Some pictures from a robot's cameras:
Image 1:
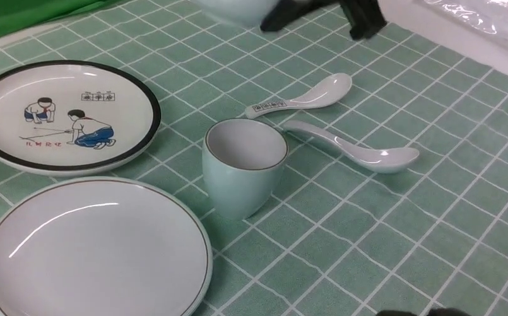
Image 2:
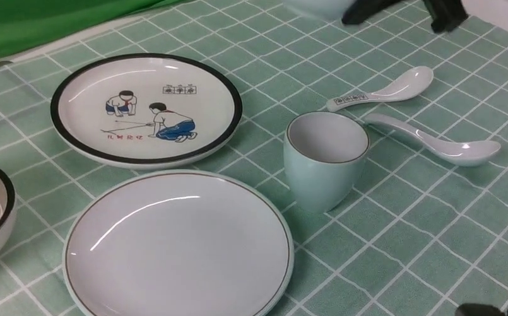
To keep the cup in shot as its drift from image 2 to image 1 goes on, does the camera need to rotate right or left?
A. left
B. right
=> A. left
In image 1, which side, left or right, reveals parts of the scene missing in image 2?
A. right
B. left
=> A. right
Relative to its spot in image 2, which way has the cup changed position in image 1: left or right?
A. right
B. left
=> B. left
